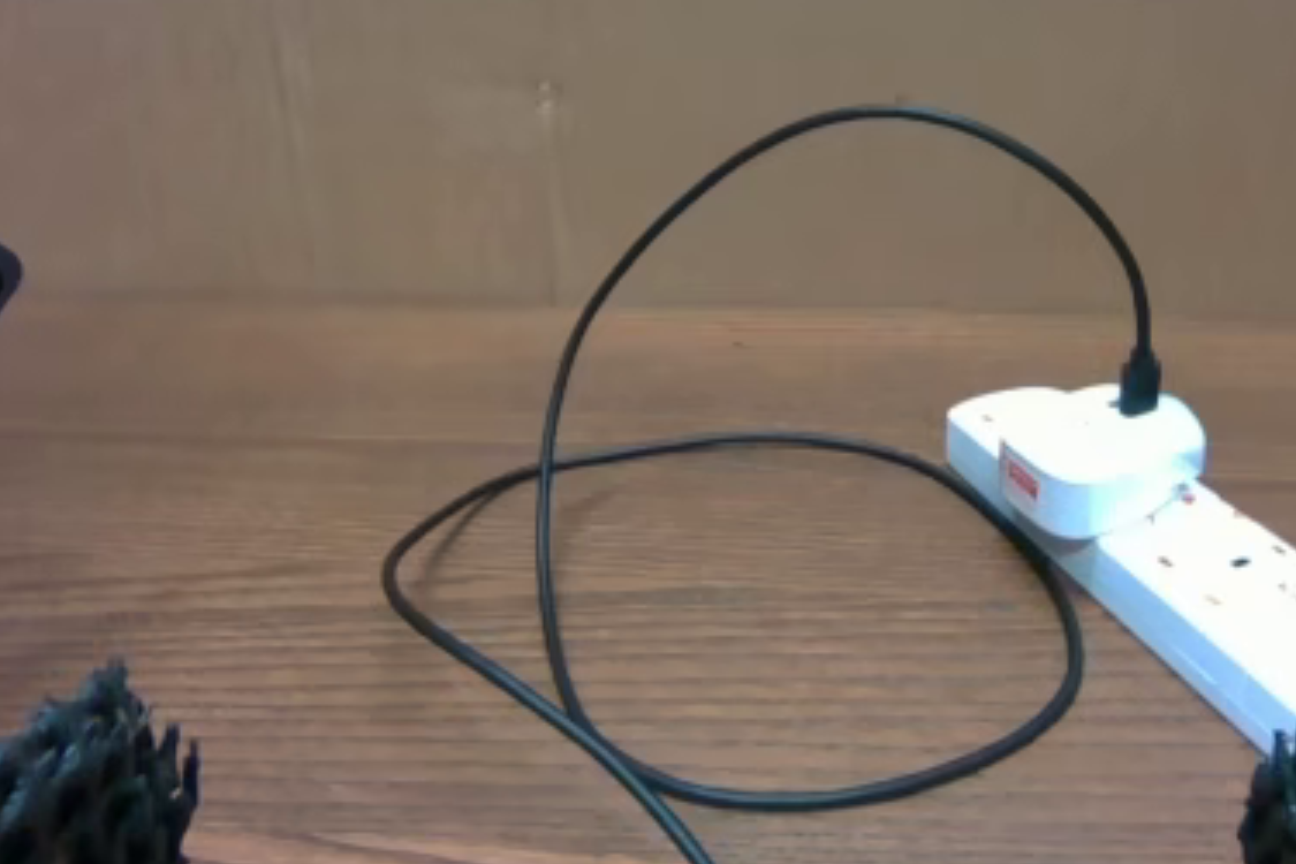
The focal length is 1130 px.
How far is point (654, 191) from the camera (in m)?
0.615
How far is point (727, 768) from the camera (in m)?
0.331
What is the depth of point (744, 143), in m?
0.598
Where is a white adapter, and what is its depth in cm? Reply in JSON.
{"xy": [1276, 641], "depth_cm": 33.7}
